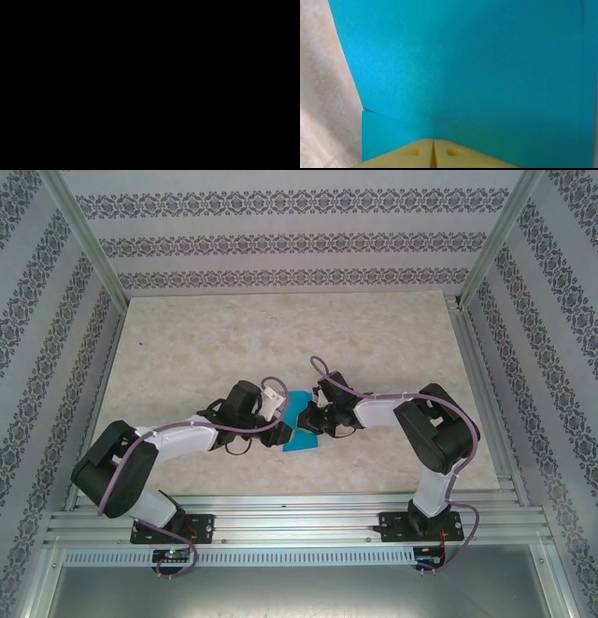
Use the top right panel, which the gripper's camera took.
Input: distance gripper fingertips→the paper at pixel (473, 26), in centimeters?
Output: 5.1 cm.
